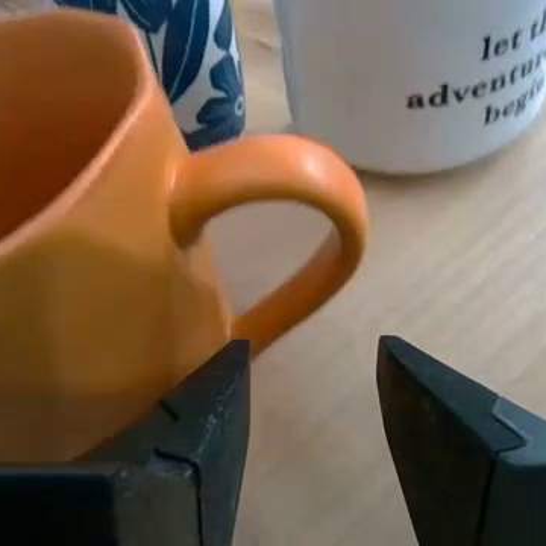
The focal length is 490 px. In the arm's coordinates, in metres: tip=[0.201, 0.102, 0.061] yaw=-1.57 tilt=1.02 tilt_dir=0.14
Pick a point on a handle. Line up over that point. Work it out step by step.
Handle: at (254, 169)
Where the gripper would land: (336, 419)
Error right in the image ≈ -0.003 m
Error up in the image ≈ 0.013 m
Image right, in the arm's axes = (cos(yaw), sin(yaw)) = (cos(-1.57), sin(-1.57)) = (0.001, -1.000)
Image up, in the arm's axes = (-sin(yaw), cos(yaw)) = (1.000, 0.001)
Move = error right × image right + error up × image up = -0.003 × (0.001, -1.000) + 0.013 × (1.000, 0.001) = (0.013, 0.003) m
New position = tip + move = (0.201, 0.102) + (0.013, 0.003) = (0.214, 0.105) m
Distance to move = √(0.013² + 0.003²) = 0.013 m
Lined up already (within 0.02 m)? 0.013 < 0.02, so yes
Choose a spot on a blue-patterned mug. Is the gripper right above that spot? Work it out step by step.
Blue-patterned mug: at (187, 28)
Where the gripper would land: (336, 419)
Error right in the image ≈ -0.051 m
Error up in the image ≈ 0.174 m
Image right, in the arm's axes = (cos(yaw), sin(yaw)) = (cos(-1.57), sin(-1.57)) = (0.001, -1.000)
Image up, in the arm's axes = (-sin(yaw), cos(yaw)) = (1.000, 0.001)
Move = error right × image right + error up × image up = -0.051 × (0.001, -1.000) + 0.174 × (1.000, 0.001) = (0.174, 0.051) m
New position = tip + move = (0.201, 0.102) + (0.174, 0.051) = (0.375, 0.153) m
Distance to move = √(0.174² + 0.051²) = 0.181 m
Lined up (within 0.02 m)? 0.181 ≥ 0.02, so no
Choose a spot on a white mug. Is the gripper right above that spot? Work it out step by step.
White mug: at (416, 73)
Where the gripper would land: (336, 419)
Error right in the image ≈ 0.036 m
Error up in the image ≈ 0.087 m
Image right, in the arm's axes = (cos(yaw), sin(yaw)) = (cos(-1.57), sin(-1.57)) = (0.001, -1.000)
Image up, in the arm's axes = (-sin(yaw), cos(yaw)) = (1.000, 0.001)
Move = error right × image right + error up × image up = 0.036 × (0.001, -1.000) + 0.087 × (1.000, 0.001) = (0.087, -0.036) m
New position = tip + move = (0.201, 0.102) + (0.087, -0.036) = (0.288, 0.066) m
Distance to move = √(0.087² + (-0.036)²) = 0.094 m
Lined up (within 0.02 m)? 0.094 ≥ 0.02, so no
